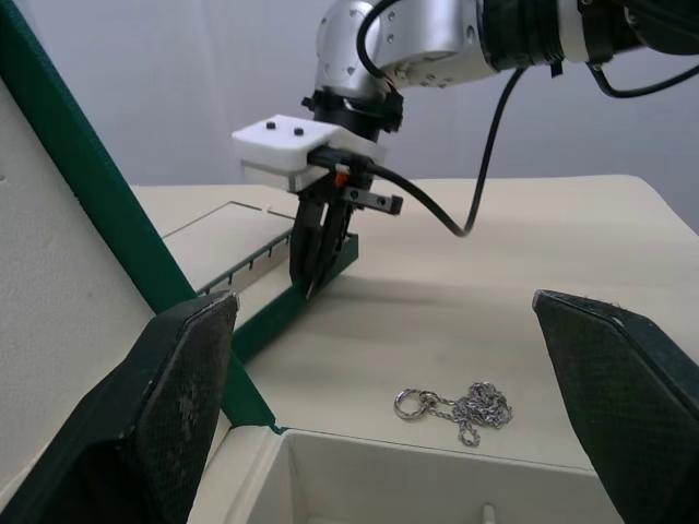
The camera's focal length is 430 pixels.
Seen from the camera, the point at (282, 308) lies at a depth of 0.313 m.
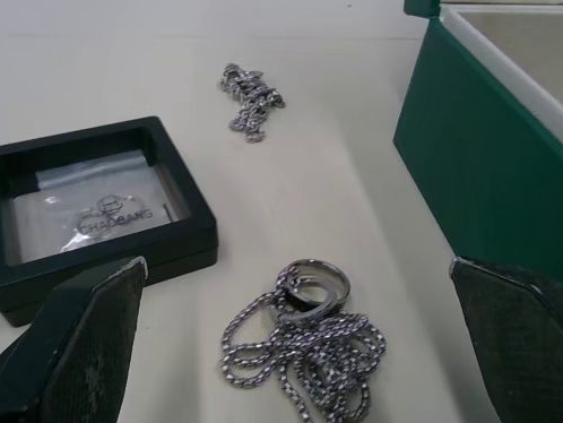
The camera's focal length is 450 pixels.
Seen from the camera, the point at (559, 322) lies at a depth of 0.068 m.
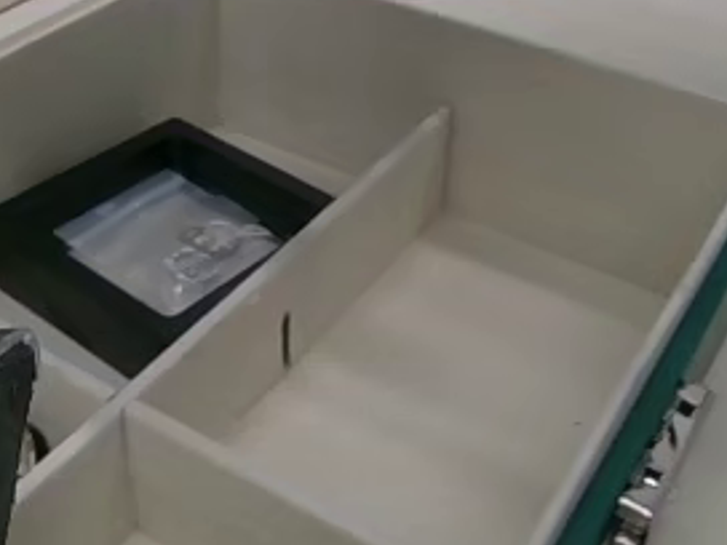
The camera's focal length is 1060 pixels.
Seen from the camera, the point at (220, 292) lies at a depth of 0.236 m.
